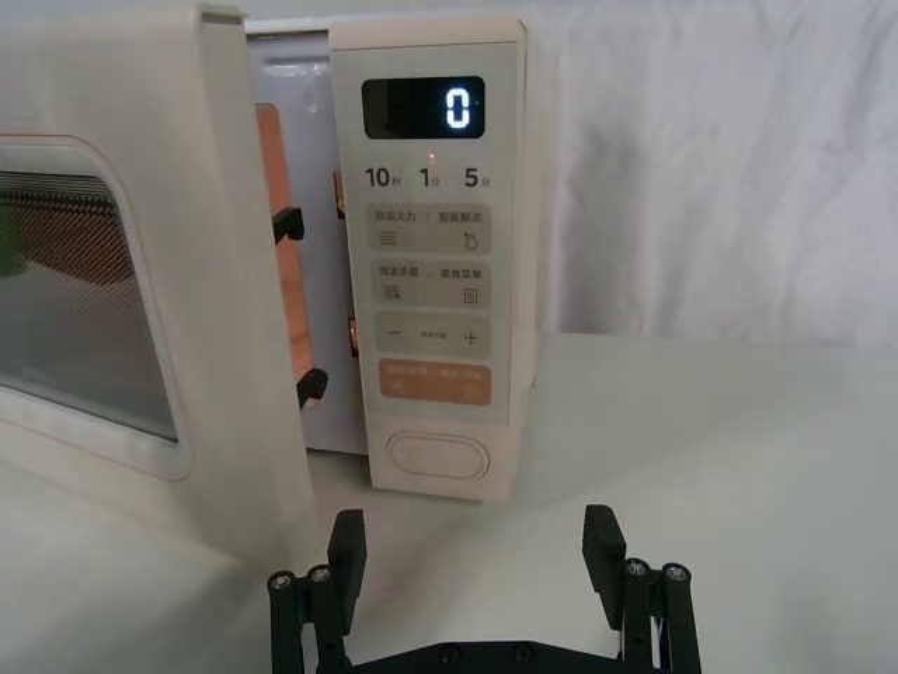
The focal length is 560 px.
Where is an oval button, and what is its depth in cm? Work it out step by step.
Pixel: (439, 455)
Edge pixels: (387, 450), (489, 460)
Span in the image = √((489 - 387)² + (460 - 450)²) = 102 px
True span ≈ 5.7 cm
Depth = focal length · true span / span in the image = 560 · 5.7 / 102 = 31.3 cm
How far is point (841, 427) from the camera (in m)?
0.40
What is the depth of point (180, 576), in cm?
28.5
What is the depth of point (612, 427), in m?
0.40
